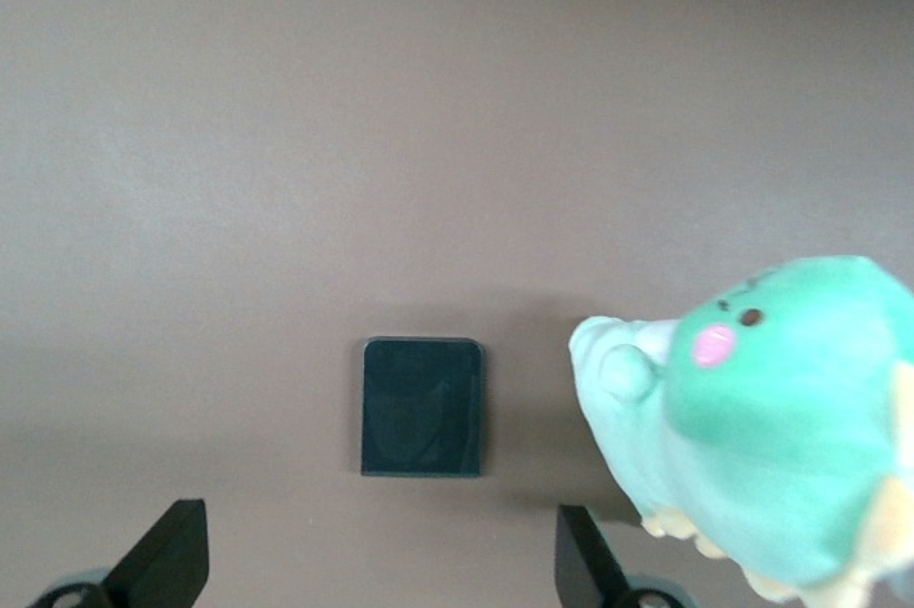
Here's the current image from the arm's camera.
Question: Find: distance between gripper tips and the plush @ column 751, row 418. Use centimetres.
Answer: approx 13.5 cm

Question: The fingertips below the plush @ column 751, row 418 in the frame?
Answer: yes

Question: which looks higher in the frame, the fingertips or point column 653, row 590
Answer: the fingertips

